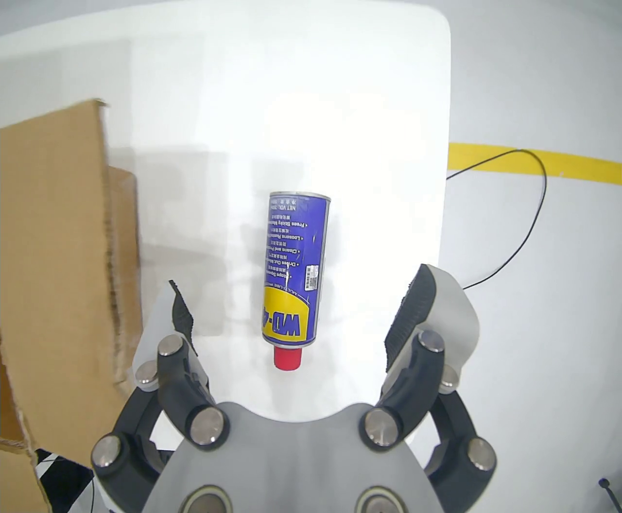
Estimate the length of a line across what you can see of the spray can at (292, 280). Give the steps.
Actual span ≈ 6.0 cm
Endpoints: (265, 278), (321, 284)
Apparent span = √((321 − 265)² + (284 − 278)²) = 56 px
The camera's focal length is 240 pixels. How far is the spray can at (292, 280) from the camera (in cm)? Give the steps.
Distance = focal length × actual span ÷ apparent span = 240 × 6.0 ÷ 56 = 25.7 cm
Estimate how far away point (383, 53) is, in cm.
26.5
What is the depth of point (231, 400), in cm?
33.2
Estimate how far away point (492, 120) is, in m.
0.877
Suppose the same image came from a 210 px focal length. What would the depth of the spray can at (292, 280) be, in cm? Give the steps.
Distance = focal length × actual span ÷ apparent span = 210 × 6.0 ÷ 56 = 22.5 cm
